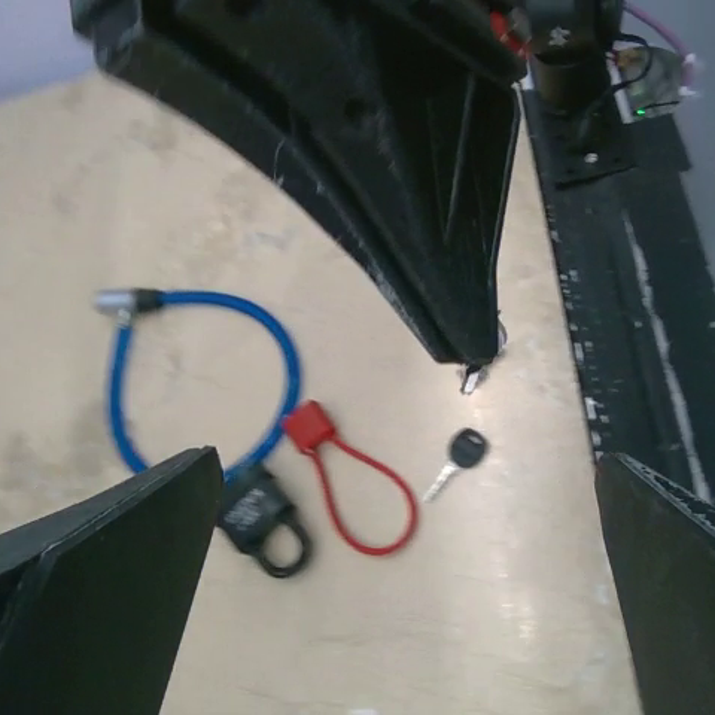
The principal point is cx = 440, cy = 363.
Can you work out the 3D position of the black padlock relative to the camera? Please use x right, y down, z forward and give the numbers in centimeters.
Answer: [-13.7, 10.8, 47.7]
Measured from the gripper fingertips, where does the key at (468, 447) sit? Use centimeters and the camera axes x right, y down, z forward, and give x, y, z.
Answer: [2.9, 3.9, 32.9]
